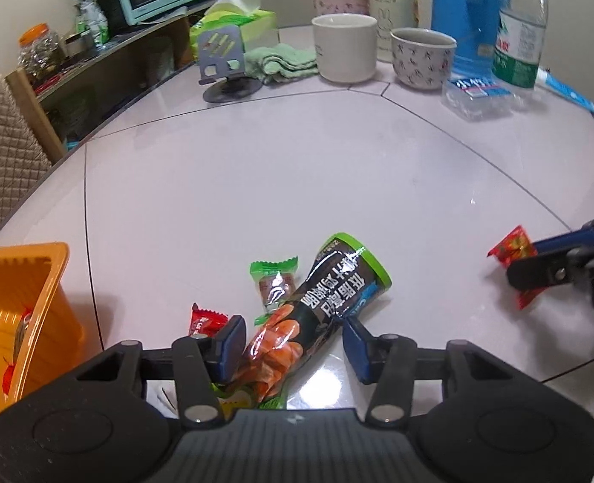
Query: Is the phone stand at <222, 56> more distant from the camera than 30 centimetres?
[a] No
[b] Yes
Result: [b]
Query: What depth would a depth sensor at the camera report for the white mug at <345, 46>?
[a] 9 centimetres
[b] 33 centimetres
[c] 18 centimetres
Result: [b]
Query: how far between the green cloth at <282, 61> and the white mug at <345, 46>
[a] 10 centimetres
[b] 6 centimetres
[c] 4 centimetres
[d] 3 centimetres
Result: [a]
Query: Estimate depth: the patterned cup at <422, 56>.
[a] 64 centimetres
[b] 31 centimetres
[c] 44 centimetres
Result: [b]
Query: The blue flask at <468, 21> is how far from the camera?
[a] 52 centimetres
[b] 83 centimetres
[c] 32 centimetres
[d] 20 centimetres
Result: [c]
Query: Q: distance between the small green candy at <275, 284> and the small red candy at <204, 323>?
[a] 3 centimetres
[b] 5 centimetres
Result: [b]
Query: Depth reading at the small red candy at <204, 323>?
[a] 17 centimetres
[b] 8 centimetres
Result: [a]
Query: Determine the distance from the patterned cup at <422, 56> to the spot at pixel <164, 129>.
[a] 33 centimetres
[b] 62 centimetres
[c] 117 centimetres
Result: [a]
